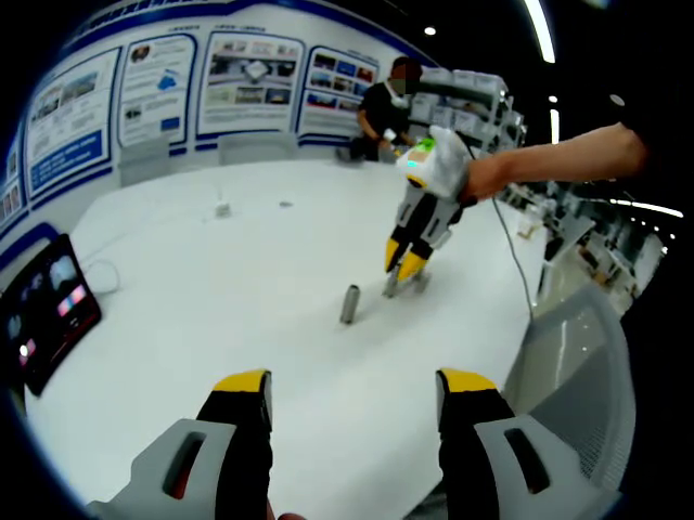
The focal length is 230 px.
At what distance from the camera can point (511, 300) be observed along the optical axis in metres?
0.390

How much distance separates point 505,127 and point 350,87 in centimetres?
214.4

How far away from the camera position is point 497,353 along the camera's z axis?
0.892 feet

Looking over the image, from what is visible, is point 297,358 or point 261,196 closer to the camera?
point 297,358

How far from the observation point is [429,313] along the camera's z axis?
327 millimetres

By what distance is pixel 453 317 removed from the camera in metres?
0.325

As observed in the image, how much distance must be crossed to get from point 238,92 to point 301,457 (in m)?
2.311

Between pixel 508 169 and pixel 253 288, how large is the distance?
393mm

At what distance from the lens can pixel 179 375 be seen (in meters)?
0.173

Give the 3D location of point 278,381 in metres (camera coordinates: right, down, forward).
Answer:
(-0.073, 0.118, 0.204)

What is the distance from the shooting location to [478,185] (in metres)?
0.250

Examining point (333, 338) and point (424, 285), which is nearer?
point (333, 338)

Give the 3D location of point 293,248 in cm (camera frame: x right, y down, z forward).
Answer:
(-10.3, -3.0, 40.7)

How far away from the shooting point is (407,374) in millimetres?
237

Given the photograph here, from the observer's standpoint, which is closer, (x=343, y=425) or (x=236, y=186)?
(x=343, y=425)

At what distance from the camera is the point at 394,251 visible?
1.017ft

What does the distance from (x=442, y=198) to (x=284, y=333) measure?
24.9 cm

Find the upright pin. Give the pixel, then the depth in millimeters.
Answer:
[350, 306], 266 millimeters
